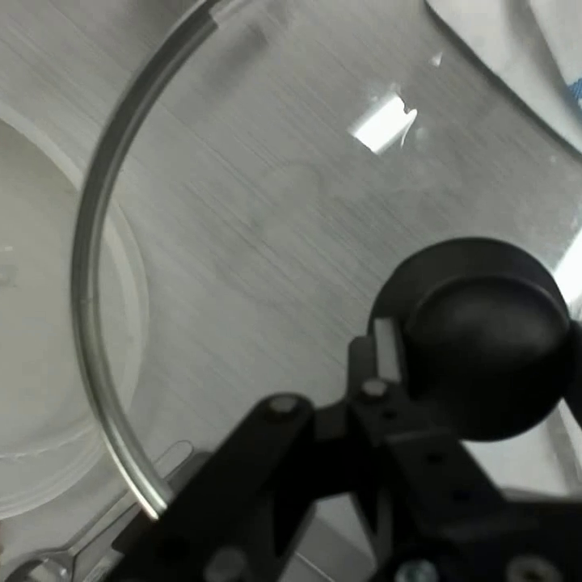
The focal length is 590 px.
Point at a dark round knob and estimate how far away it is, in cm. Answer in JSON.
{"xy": [470, 296], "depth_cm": 15.2}
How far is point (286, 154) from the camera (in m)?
0.346
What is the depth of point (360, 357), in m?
0.148
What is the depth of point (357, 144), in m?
0.342
